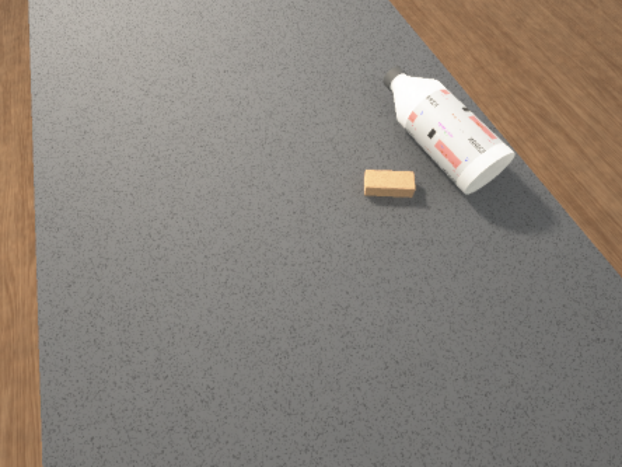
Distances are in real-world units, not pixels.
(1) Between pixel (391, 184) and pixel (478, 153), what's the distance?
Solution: 98 mm
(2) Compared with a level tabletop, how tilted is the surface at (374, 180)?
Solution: 2°
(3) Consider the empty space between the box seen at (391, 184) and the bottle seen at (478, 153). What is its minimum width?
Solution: 30 mm
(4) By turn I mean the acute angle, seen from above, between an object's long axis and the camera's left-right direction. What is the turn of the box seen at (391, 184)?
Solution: 4°
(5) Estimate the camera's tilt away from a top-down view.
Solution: 24°
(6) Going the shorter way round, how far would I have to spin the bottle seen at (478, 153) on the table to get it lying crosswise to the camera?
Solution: 60°
